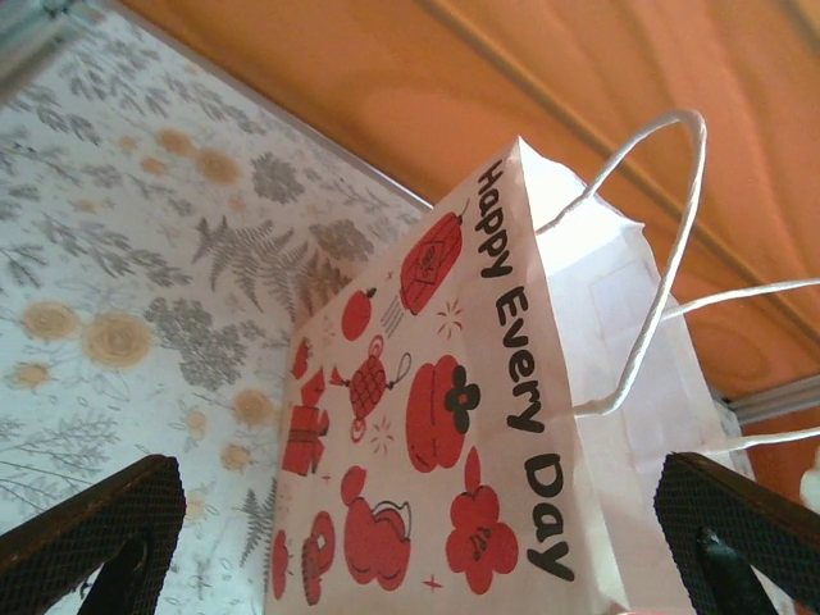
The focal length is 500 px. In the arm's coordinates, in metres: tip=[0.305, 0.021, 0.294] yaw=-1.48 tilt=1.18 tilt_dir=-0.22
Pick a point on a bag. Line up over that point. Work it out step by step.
Bag: at (445, 486)
Going straight down, the gripper lands at: (123, 593)
Error right in the image: about 0.087 m
Error up in the image: about 0.034 m
Image right, in the arm's axes = (cos(yaw), sin(yaw)) = (cos(-1.48), sin(-1.48)) = (0.091, -0.996)
Image up, in the arm's axes = (-sin(yaw), cos(yaw)) = (0.996, 0.091)
Move = error right * image right + error up * image up = 0.087 * (0.091, -0.996) + 0.034 * (0.996, 0.091) = (0.042, -0.084) m
New position = tip + move = (0.305, 0.021) + (0.042, -0.084) = (0.347, -0.063) m
Distance to move = sqrt(0.042^2 + (-0.084)^2) = 0.094 m
Lined up before the move (within 0.02 m)? 0.094 >= 0.02, so no
